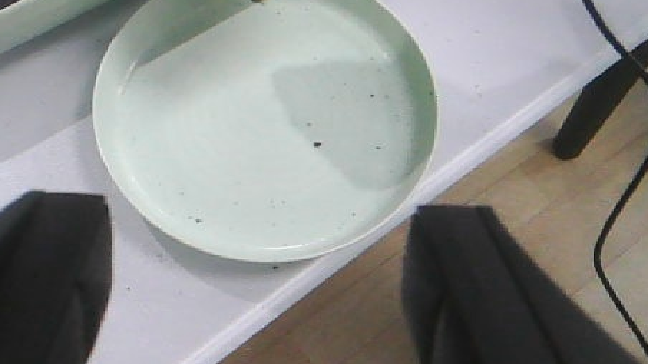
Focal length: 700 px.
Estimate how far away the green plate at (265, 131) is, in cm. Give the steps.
Real size ≈ 18.3 cm
Edges: (93, 110), (435, 121)
Apparent size = √((435 - 93)² + (121 - 110)²) = 342 px
Depth = focal length · real size / apparent size = 700 · 18.3 / 342 = 37.5 cm
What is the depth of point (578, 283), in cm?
113.3
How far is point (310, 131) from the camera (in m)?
0.386
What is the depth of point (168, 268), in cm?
34.9
